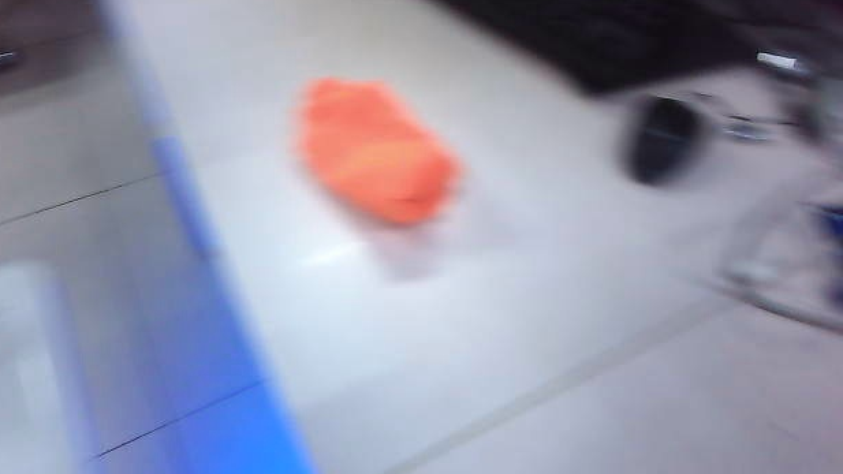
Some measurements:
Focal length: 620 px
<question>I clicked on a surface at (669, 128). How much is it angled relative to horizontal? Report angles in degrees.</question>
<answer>8 deg</answer>
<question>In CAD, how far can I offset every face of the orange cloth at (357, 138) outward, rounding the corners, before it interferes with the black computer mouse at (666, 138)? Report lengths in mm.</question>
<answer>163 mm</answer>
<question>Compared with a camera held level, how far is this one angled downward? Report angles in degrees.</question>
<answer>53 deg</answer>
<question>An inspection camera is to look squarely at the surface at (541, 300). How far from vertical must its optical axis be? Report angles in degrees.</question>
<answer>0 deg</answer>
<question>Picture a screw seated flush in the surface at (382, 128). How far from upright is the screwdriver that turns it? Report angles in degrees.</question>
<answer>17 deg</answer>
